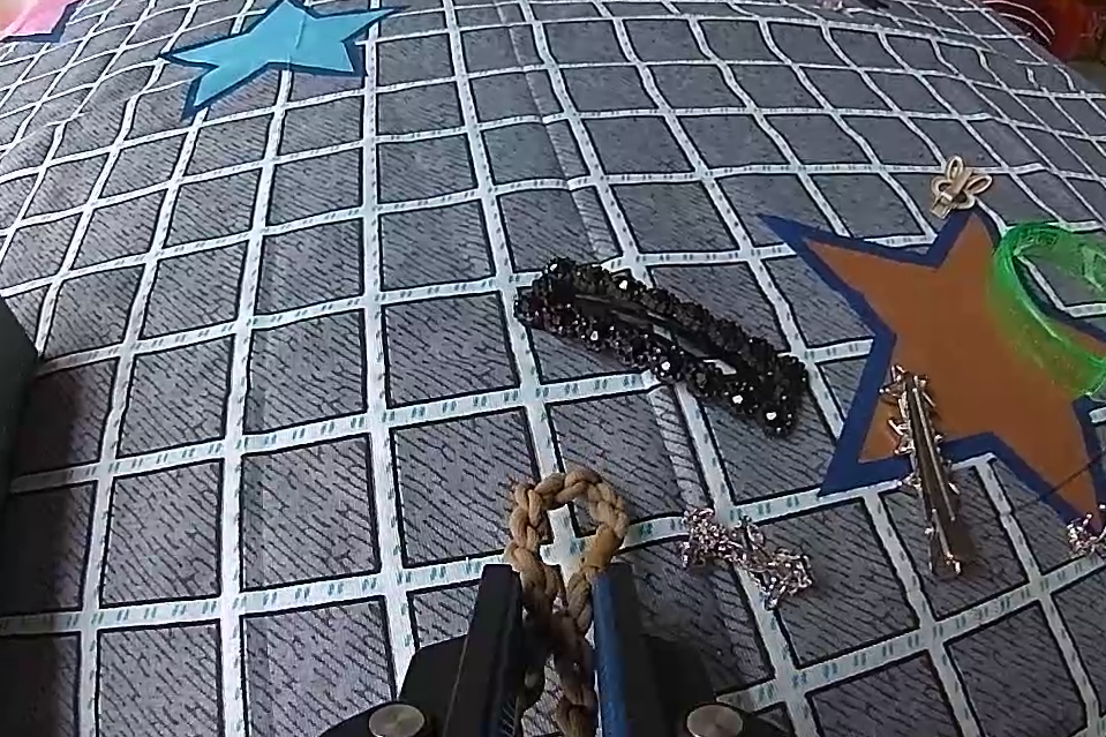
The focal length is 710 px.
<question>For someone behind the camera facing the same way, is the silver clip on their left-hand side?
1) no 2) yes</question>
<answer>1</answer>
<question>Which way would a fan aimed from the black beaded barrette at the silver clip push the air, right or left as seen by the camera?
1) right 2) left</question>
<answer>1</answer>
